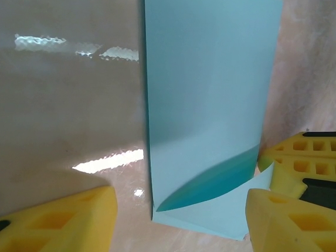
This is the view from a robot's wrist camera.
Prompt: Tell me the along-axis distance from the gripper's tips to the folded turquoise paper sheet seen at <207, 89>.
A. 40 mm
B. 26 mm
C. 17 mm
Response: A.

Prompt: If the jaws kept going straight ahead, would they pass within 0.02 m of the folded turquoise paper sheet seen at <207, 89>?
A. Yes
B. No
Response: B.

